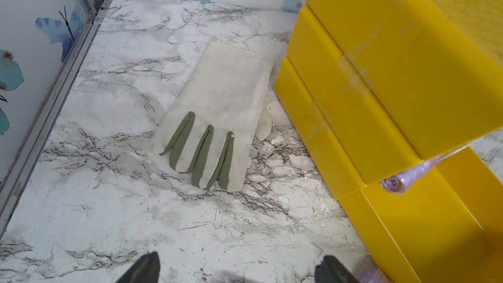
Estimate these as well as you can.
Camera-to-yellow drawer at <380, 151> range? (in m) 0.212 meters
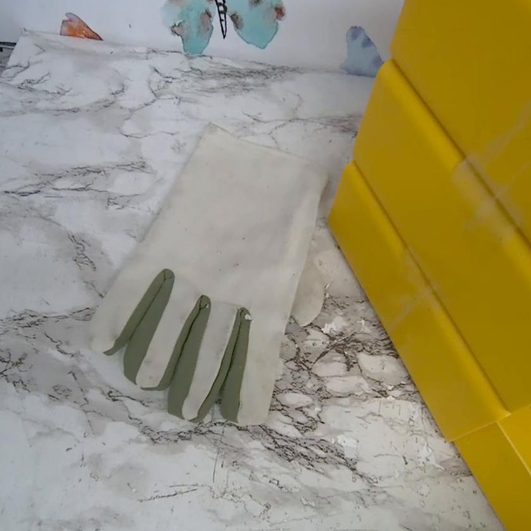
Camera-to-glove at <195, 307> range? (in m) 0.334 meters
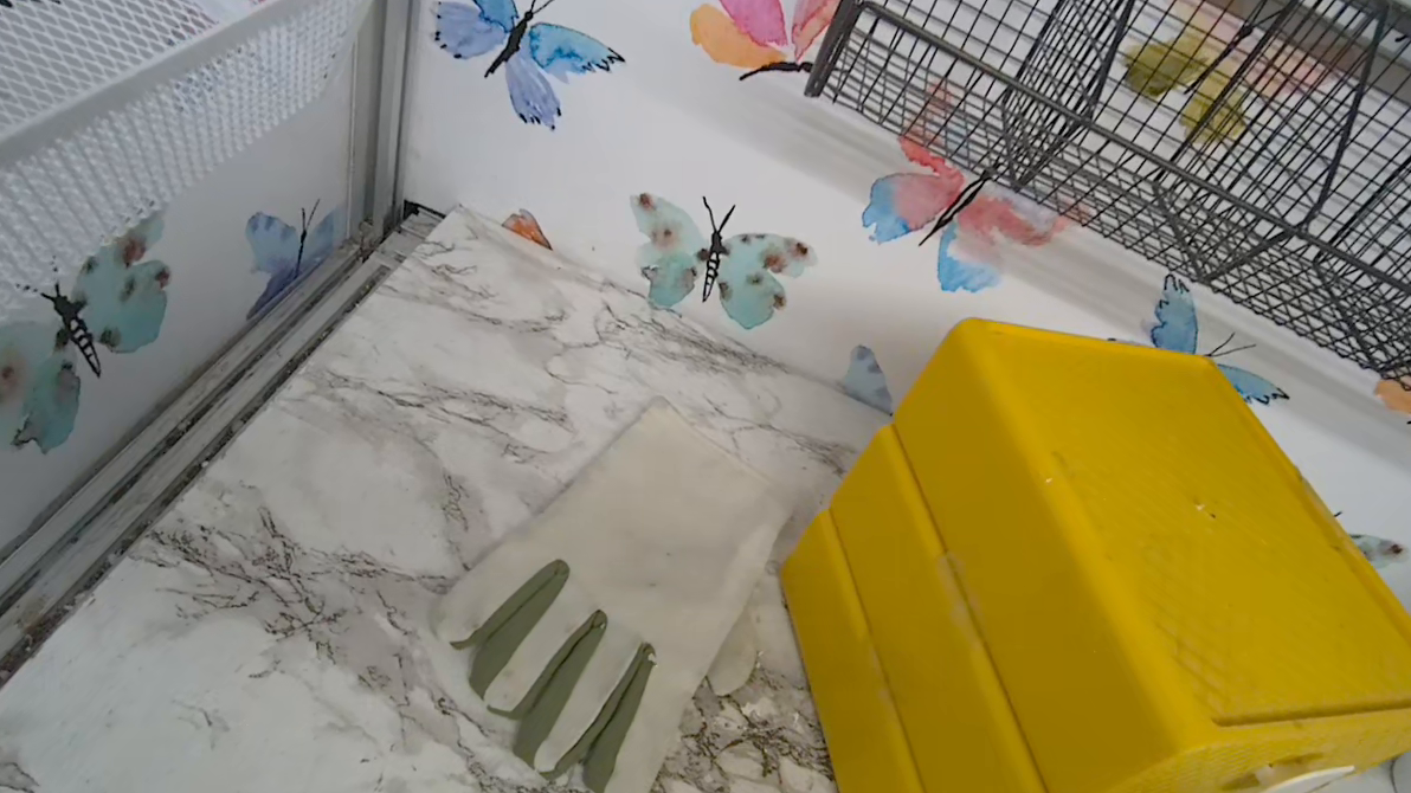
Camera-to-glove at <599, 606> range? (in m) 0.471 meters
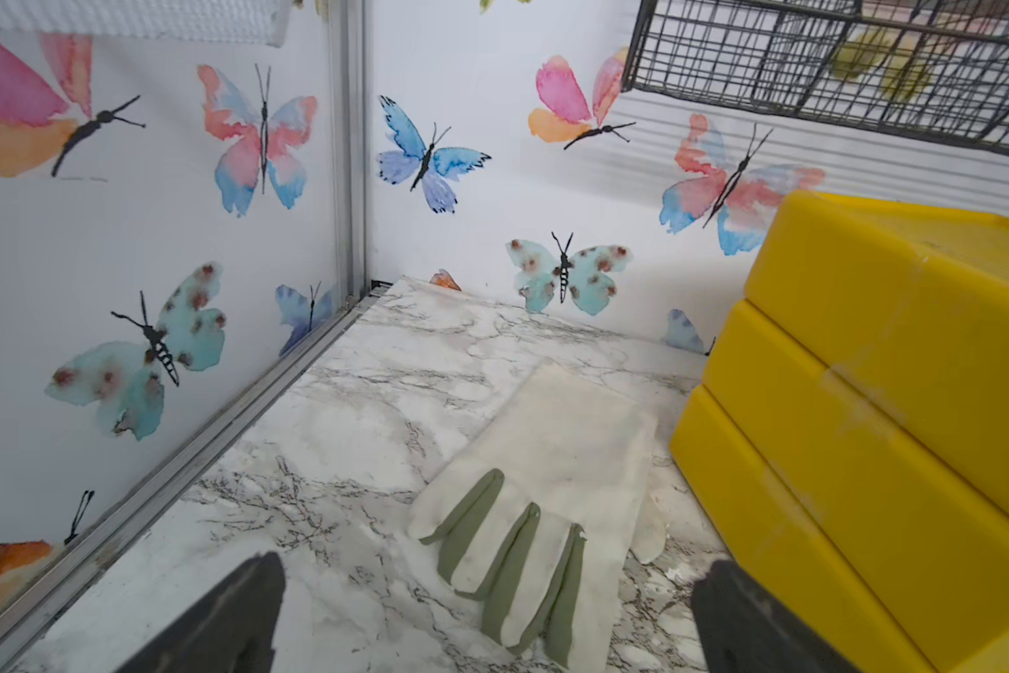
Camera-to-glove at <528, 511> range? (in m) 0.315 meters
